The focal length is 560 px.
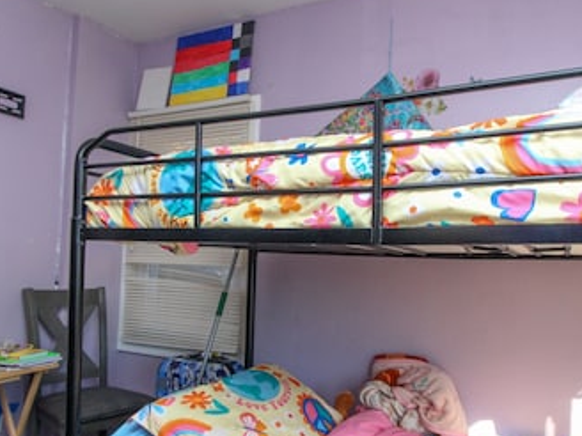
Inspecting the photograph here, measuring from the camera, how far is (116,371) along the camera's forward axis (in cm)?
341

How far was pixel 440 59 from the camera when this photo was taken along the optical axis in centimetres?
265

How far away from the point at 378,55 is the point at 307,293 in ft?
4.04

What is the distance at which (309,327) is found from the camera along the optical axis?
284cm

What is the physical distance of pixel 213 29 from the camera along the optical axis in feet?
11.0

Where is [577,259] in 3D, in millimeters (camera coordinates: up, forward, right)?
(-176, 2265, 1183)

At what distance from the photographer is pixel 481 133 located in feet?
4.08

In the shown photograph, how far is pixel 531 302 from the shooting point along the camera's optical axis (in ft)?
7.66

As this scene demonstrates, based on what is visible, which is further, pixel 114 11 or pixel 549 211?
pixel 114 11

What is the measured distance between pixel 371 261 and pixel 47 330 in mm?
1737

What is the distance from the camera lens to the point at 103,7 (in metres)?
3.19

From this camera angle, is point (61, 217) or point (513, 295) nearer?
point (513, 295)

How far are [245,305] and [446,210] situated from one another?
1.84m

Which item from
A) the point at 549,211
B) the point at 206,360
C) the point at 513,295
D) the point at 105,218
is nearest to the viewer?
the point at 549,211

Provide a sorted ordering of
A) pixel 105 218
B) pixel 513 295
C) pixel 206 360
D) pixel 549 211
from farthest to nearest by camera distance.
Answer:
pixel 206 360 > pixel 513 295 > pixel 105 218 > pixel 549 211

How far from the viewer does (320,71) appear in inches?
117

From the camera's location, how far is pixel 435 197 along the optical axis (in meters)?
1.31

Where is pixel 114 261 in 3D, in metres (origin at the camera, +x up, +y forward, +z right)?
(-0.28, 3.44, -1.09)

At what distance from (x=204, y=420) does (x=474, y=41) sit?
2.00 meters

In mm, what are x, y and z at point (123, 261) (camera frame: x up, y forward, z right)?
(-280, 3490, -1047)

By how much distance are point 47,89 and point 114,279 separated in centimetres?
114

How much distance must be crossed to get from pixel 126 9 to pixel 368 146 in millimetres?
2319
